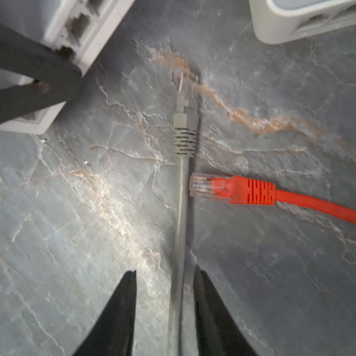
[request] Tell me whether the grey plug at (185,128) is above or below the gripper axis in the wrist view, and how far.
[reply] 5.3 centimetres up
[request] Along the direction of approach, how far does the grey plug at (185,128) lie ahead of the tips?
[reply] 5.0 centimetres
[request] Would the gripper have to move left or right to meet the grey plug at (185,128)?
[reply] right
